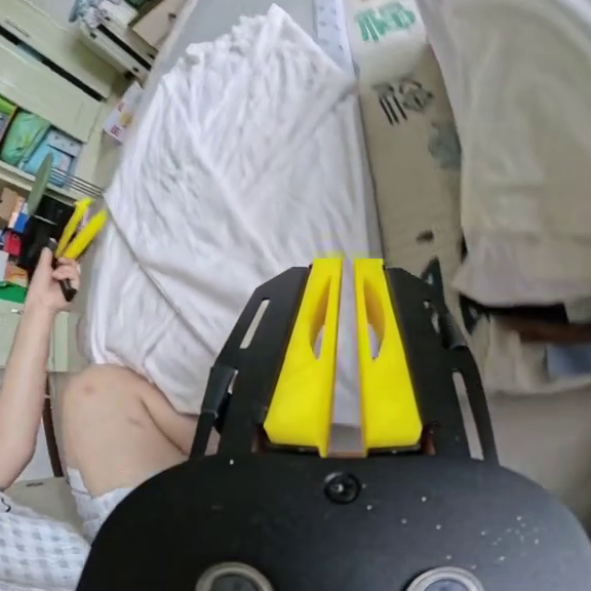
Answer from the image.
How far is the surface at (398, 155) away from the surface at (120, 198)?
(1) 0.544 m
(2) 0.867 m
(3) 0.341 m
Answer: 1
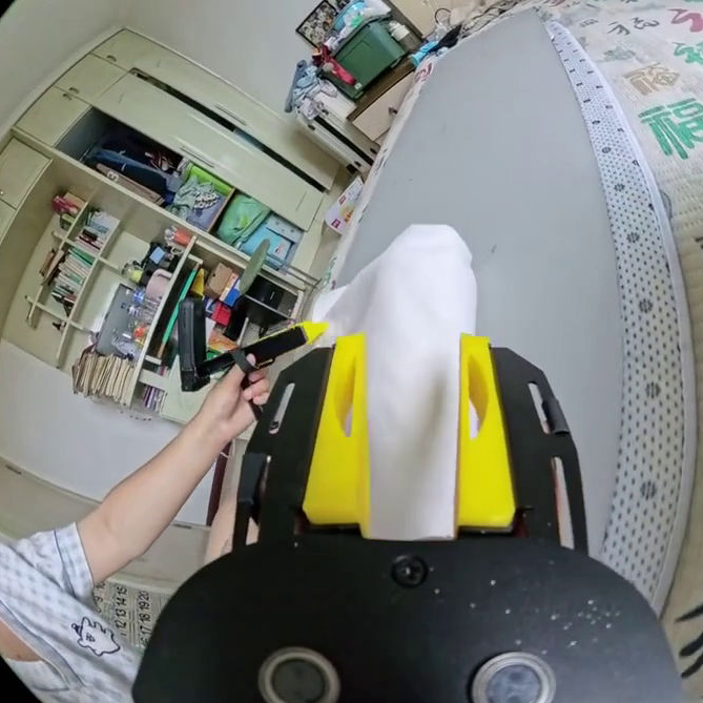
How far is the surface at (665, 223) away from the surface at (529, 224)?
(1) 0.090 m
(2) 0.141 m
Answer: 2
